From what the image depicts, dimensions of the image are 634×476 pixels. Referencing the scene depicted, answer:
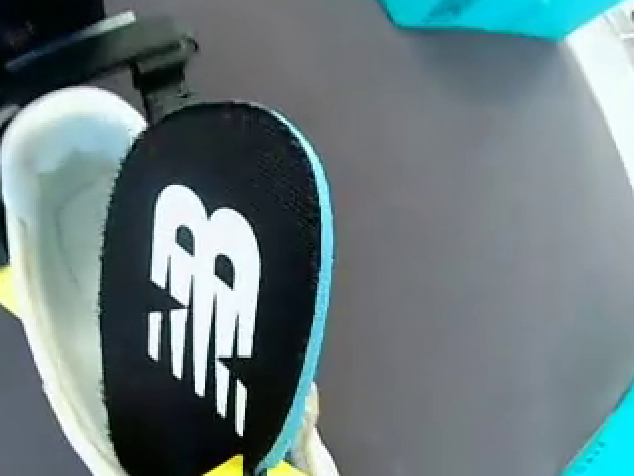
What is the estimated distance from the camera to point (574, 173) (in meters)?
0.379

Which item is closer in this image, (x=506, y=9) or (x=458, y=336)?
(x=458, y=336)

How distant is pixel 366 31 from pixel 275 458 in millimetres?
306

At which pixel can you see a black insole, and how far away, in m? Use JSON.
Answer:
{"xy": [209, 294], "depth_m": 0.104}

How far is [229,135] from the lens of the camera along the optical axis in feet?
0.331

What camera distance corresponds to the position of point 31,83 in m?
0.132

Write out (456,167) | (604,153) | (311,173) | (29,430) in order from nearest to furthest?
(311,173) < (29,430) < (456,167) < (604,153)

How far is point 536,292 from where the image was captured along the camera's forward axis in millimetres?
316

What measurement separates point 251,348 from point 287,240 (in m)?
0.028

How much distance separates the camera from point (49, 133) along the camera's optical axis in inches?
3.92

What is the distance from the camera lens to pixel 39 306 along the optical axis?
0.115m

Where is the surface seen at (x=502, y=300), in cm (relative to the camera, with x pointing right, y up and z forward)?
(14.2, -4.2, 29.7)

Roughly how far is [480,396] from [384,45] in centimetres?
27.1

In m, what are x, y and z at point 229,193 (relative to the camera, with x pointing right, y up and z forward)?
(-0.021, 0.011, 0.101)

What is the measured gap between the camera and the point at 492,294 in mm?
293

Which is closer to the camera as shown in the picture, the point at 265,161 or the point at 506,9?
the point at 265,161

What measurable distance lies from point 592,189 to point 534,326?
0.196 metres

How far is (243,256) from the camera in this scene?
101mm
